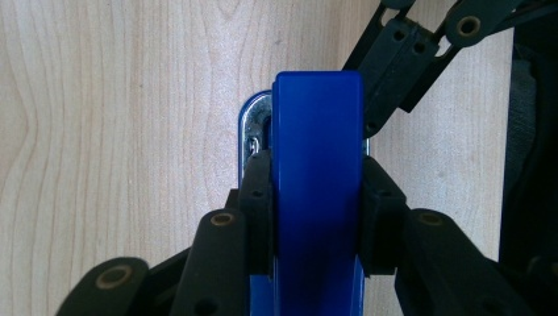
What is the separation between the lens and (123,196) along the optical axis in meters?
0.134

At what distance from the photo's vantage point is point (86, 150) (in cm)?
13.3

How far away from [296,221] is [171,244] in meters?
0.088

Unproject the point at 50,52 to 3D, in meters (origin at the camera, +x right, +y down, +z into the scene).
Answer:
(-0.107, -0.050, 0.132)

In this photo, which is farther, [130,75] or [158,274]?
[130,75]

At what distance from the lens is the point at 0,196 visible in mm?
134

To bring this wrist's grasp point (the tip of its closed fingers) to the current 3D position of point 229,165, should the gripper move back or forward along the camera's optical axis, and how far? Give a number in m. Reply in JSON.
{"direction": "forward", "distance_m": 0.020}

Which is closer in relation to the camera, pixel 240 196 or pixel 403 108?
pixel 240 196

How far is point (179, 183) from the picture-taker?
134 millimetres

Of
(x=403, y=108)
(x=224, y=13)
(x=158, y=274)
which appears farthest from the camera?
(x=224, y=13)

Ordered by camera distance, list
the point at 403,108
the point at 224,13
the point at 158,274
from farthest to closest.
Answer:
1. the point at 224,13
2. the point at 403,108
3. the point at 158,274

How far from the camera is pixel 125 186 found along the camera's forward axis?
0.134m

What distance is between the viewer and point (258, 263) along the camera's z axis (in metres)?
0.068

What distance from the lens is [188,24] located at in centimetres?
13.2

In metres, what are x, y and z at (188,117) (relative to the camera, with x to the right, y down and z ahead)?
(-0.042, -0.019, 0.133)

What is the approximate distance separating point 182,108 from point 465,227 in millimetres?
144

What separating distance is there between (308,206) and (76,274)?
13.0 centimetres

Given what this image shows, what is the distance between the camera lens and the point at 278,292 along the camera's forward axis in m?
0.074

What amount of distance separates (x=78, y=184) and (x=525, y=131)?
0.269 m

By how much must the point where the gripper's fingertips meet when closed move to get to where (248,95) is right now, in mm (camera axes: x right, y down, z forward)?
(-24, -37, 19)

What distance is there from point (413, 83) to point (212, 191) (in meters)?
0.095

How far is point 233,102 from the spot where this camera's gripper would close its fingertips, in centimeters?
4.9

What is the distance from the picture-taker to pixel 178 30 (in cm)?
13.2

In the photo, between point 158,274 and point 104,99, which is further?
point 104,99

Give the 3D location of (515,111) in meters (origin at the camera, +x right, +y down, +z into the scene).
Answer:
(0.158, -0.031, 0.190)

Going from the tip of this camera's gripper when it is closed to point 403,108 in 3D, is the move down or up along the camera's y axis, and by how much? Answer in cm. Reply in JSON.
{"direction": "up", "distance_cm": 2.4}

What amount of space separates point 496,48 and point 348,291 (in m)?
0.133
